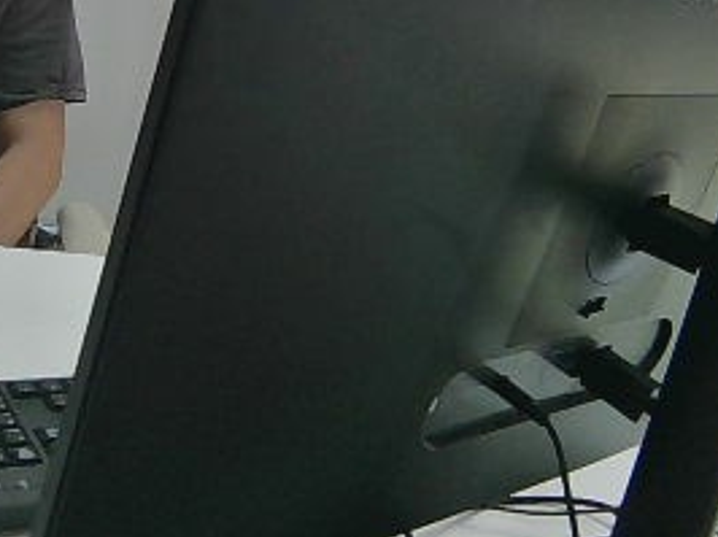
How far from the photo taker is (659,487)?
1.835ft

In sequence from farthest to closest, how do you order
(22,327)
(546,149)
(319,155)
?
(22,327), (546,149), (319,155)

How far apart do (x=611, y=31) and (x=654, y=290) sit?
0.578ft

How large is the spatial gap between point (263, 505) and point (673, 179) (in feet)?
0.782

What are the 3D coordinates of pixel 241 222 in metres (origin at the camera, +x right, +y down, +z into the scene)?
(-0.039, -0.015, 0.409)

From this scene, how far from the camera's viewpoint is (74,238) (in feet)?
4.685

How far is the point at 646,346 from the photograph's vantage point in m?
0.663

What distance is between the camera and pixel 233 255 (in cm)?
41.4

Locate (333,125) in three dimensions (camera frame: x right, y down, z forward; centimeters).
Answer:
(-0.8, -4.7, 41.2)

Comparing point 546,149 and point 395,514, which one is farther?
point 395,514

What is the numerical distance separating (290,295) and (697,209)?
9.89 inches

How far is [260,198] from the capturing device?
40.8 centimetres

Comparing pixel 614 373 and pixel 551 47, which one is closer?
pixel 551 47

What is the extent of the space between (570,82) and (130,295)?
199 mm

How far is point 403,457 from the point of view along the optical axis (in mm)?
547

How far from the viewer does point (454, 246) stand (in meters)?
0.493

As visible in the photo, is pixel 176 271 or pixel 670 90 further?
pixel 670 90

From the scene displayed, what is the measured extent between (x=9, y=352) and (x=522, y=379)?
448 millimetres

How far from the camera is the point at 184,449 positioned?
1.477 ft

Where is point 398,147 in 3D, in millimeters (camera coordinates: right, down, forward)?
(14, -43, 439)

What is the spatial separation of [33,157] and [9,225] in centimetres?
8.5

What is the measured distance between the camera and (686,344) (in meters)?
0.545

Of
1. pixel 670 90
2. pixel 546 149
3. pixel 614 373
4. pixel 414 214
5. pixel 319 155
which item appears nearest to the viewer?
pixel 319 155
